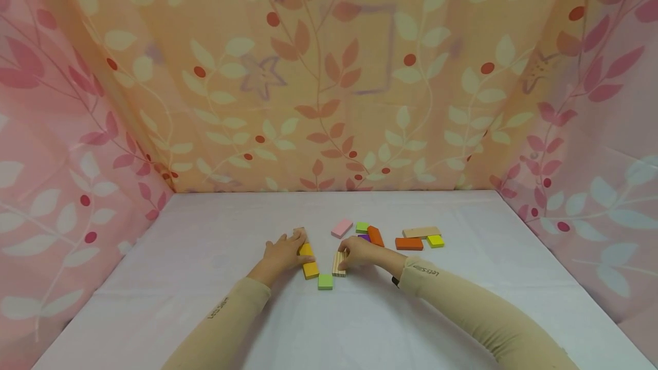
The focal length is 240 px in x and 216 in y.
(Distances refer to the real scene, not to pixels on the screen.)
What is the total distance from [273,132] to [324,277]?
15.92 inches

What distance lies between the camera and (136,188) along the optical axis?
0.607 meters

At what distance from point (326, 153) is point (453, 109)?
13.25 inches

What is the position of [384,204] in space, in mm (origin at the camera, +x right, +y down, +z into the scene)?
(161, 64, 706)

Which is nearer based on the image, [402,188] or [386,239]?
[386,239]

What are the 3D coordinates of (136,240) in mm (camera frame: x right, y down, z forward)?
(-485, 155, 605)

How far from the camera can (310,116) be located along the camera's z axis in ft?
1.948

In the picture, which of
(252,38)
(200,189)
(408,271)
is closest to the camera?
(408,271)

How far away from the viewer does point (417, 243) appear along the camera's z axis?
58.2 cm

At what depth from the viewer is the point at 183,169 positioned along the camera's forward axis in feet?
2.248

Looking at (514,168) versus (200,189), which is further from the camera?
(200,189)

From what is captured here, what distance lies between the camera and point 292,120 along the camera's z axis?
1.967 ft

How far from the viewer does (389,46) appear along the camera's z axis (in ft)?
1.604

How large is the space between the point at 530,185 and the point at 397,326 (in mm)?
520

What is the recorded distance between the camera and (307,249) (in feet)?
1.847

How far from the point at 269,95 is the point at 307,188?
1.071 ft

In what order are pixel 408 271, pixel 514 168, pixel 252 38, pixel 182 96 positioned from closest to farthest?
1. pixel 408 271
2. pixel 252 38
3. pixel 182 96
4. pixel 514 168

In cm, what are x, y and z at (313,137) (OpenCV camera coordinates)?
(-4.4, -14.0, 63.4)

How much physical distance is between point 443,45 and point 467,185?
47.0 cm

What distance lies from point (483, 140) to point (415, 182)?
224 mm

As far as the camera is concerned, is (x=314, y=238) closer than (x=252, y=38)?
No

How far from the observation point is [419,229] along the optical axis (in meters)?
0.618

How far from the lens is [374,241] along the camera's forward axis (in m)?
0.567
